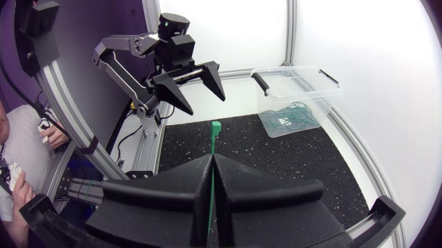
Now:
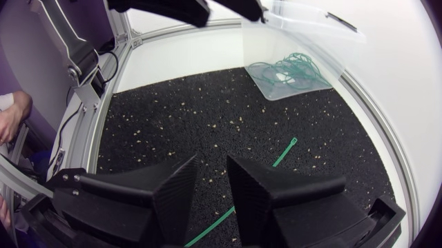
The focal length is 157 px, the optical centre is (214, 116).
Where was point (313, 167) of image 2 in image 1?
[294, 177]
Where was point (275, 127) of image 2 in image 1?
[272, 154]
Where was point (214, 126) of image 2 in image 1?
[236, 152]
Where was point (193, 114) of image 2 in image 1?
[224, 144]
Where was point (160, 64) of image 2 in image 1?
[199, 107]
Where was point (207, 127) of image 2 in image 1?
[232, 152]
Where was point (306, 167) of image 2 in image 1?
[288, 177]
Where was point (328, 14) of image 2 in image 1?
[320, 70]
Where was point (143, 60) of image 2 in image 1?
hidden
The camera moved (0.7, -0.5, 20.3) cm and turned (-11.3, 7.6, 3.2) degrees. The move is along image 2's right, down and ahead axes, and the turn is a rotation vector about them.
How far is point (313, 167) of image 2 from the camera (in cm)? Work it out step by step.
In image 1: (294, 177)
Lens distortion: too large to triangulate
Depth by eye ≈ 21.5 cm
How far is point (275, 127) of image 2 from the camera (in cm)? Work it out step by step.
In image 1: (272, 154)
Lens distortion: too large to triangulate
Depth by eye ≈ 27.0 cm
